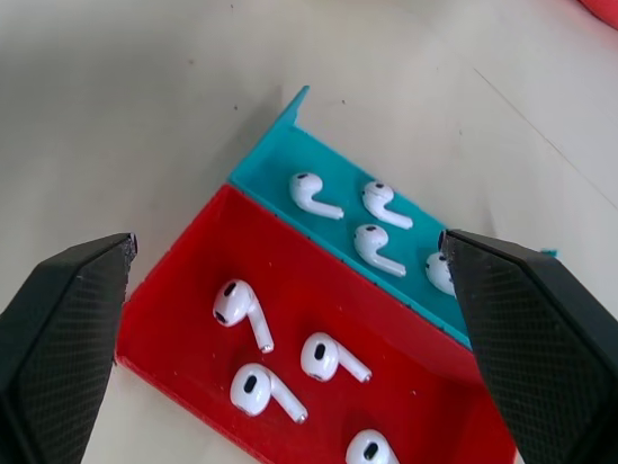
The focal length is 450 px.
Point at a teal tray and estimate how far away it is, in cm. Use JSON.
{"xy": [288, 150], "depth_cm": 23.6}
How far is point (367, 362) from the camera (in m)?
0.201
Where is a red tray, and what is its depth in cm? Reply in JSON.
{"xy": [426, 398], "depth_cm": 20.1}
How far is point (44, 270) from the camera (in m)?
0.074
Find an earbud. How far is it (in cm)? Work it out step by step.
Location: (256, 383)
Endpoints: (251, 415), (283, 383)
Apparent size = sqrt((283 - 251)**2 + (415 - 383)**2) = 45 px
Real size ~ 1.8 cm
Distance from the camera = focal length * real size / apparent size = 450 * 1.8 / 45 = 18.0 cm
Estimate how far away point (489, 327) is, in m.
0.083
